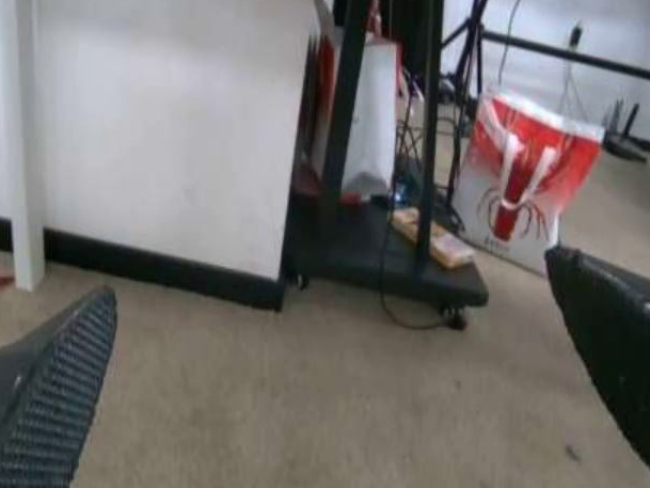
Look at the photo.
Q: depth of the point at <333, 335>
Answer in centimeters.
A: 93.5 centimetres.
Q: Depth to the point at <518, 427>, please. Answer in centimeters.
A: 86.4 centimetres.
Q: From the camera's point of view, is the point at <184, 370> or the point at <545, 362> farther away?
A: The point at <545, 362>.
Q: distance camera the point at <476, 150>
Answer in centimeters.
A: 135.1 centimetres.
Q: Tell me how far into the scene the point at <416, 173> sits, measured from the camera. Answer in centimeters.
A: 145.3 centimetres.
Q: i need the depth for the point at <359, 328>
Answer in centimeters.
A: 97.3 centimetres.
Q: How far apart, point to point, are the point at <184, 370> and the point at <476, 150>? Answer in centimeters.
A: 88.9 centimetres.
